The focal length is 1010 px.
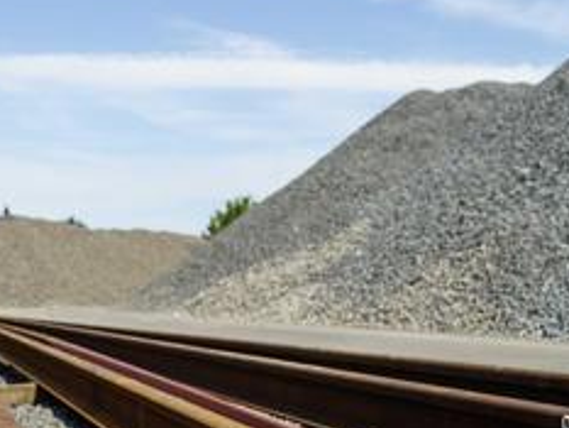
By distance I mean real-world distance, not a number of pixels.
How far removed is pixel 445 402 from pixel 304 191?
38843 millimetres

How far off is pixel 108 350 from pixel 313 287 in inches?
549

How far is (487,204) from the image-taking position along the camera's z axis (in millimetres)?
26046

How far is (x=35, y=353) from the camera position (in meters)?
11.3

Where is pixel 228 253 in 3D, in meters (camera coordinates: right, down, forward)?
(-2.32, 1.61, 41.41)

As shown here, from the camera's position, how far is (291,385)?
7888 millimetres

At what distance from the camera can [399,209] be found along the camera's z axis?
32117 millimetres

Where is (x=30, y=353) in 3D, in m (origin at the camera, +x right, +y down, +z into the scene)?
(-3.00, 1.64, 11.65)

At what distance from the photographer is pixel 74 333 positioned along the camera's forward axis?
1712 centimetres

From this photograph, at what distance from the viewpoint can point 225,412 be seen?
6.24m

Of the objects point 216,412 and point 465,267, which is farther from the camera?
point 465,267

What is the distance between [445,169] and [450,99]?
17562 millimetres

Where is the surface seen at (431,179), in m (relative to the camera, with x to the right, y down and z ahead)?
(4.60, -1.05, 33.17)

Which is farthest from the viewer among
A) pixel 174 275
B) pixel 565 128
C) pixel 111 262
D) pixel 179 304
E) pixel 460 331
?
pixel 111 262

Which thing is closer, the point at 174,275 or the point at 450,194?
the point at 450,194

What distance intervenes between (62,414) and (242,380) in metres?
1.69

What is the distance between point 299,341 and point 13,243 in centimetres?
5261

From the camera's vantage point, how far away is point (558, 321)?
1742 centimetres

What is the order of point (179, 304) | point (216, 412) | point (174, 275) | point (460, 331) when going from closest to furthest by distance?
1. point (216, 412)
2. point (460, 331)
3. point (179, 304)
4. point (174, 275)

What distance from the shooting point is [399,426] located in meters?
6.24

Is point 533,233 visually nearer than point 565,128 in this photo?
Yes

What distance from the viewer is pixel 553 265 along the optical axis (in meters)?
20.2

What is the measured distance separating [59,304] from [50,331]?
3706 cm
